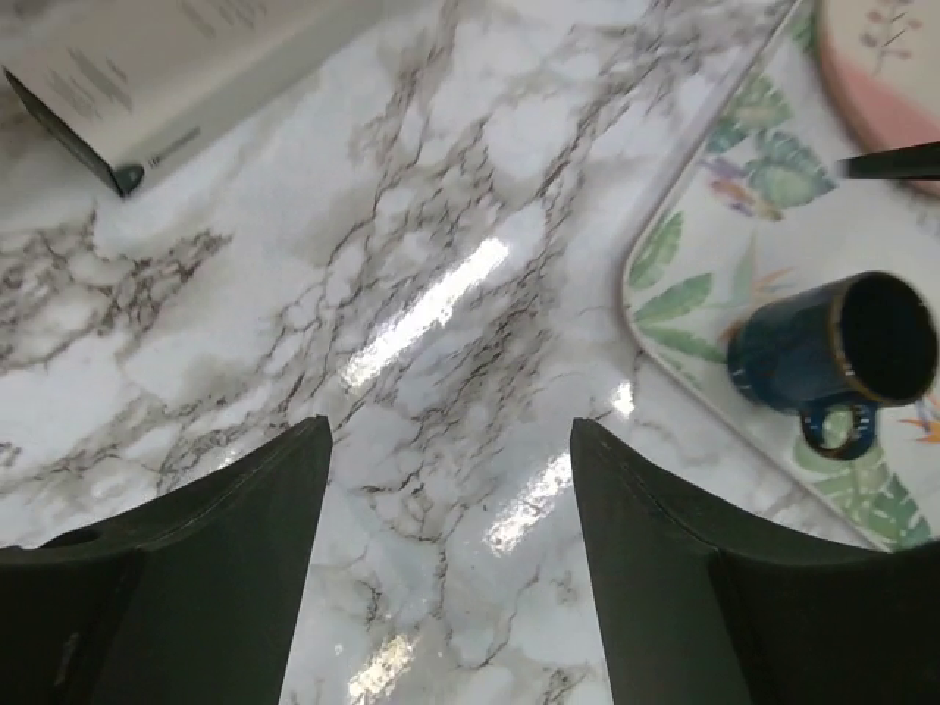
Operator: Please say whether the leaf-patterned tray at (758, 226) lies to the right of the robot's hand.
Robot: yes
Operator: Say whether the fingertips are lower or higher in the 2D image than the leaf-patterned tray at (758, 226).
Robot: lower
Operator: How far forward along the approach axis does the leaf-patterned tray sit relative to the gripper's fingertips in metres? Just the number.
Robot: 0.209
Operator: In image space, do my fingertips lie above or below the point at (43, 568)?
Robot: above
